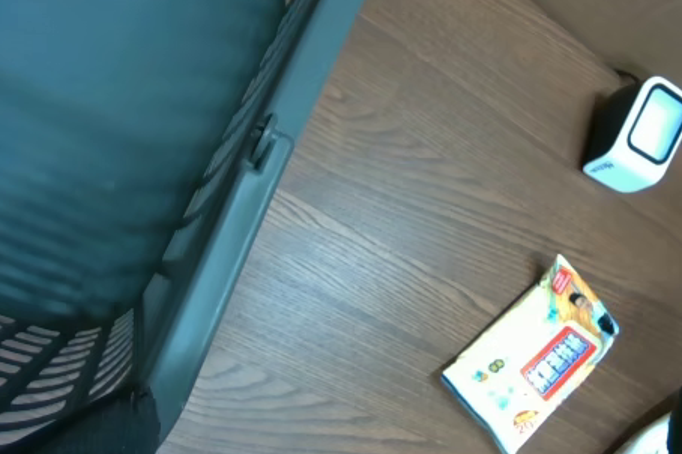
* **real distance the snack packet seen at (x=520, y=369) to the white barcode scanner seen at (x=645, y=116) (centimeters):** 33.0
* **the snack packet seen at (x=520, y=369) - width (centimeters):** 10.7
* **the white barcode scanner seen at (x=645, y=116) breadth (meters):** 0.106
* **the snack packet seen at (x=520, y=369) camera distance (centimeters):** 53.2
